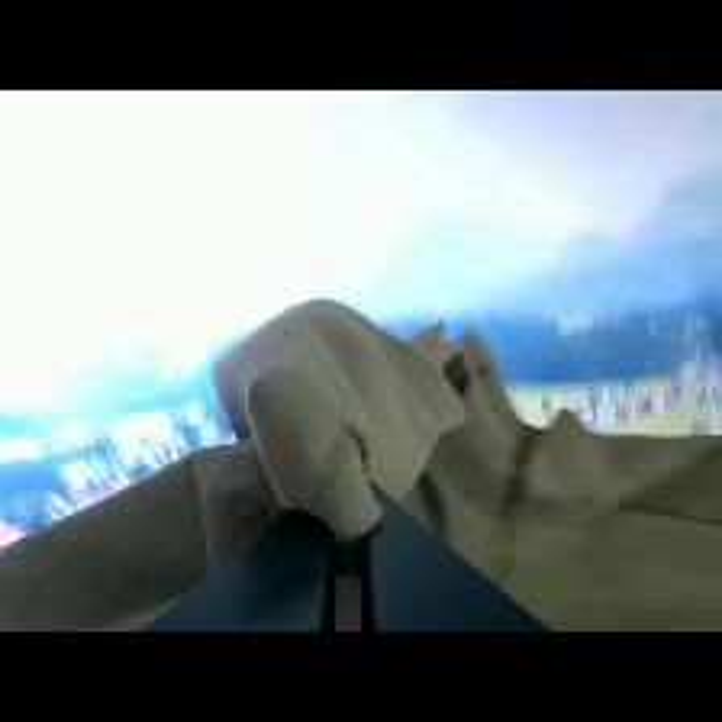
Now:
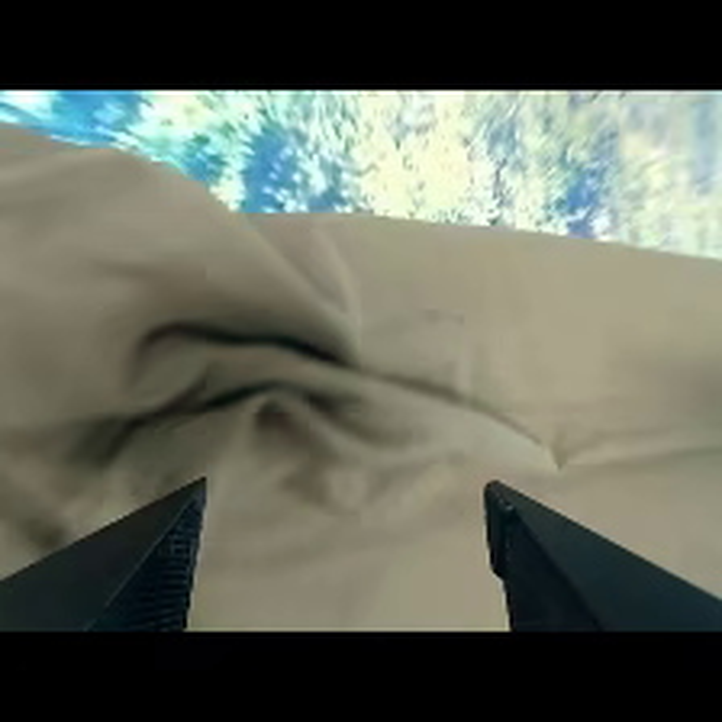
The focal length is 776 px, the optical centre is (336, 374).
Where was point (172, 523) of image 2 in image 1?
on the gripper
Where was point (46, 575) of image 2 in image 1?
on the gripper
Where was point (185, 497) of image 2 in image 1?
on the gripper
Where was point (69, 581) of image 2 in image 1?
on the gripper
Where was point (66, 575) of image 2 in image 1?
on the gripper
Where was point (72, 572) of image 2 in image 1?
on the gripper
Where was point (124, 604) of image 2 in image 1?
on the gripper
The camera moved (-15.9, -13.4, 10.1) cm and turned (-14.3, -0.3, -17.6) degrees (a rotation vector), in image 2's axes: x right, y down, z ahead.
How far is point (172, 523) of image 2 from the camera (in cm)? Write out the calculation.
Same point in image 1: it moves with the camera, so can't triangulate
Estimated depth ≈ 12.6 cm
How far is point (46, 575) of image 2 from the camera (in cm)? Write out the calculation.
Same point in image 1: it moves with the camera, so can't triangulate
Estimated depth ≈ 10.5 cm
